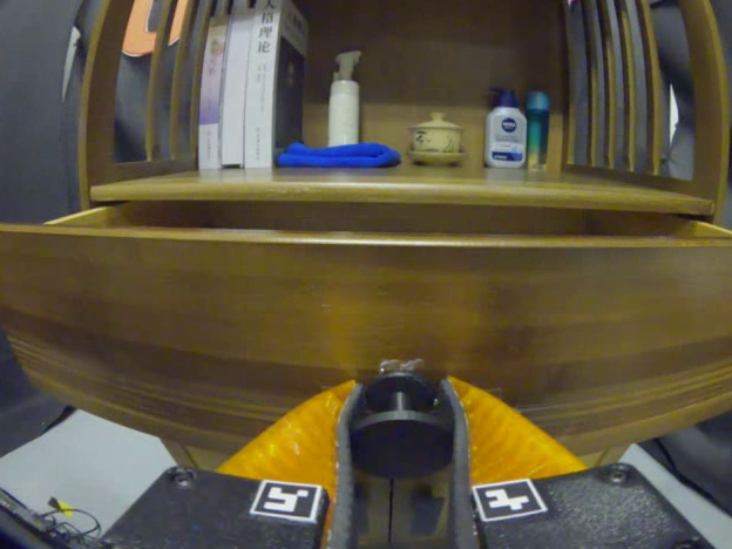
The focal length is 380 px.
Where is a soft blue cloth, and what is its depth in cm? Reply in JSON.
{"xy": [357, 154], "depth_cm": 43.7}
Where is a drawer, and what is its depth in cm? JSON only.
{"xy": [190, 312], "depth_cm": 13.5}
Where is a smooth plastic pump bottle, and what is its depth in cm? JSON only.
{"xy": [503, 121], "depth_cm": 51.7}
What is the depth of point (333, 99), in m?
0.51
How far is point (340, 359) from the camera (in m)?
0.14
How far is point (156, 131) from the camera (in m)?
0.33
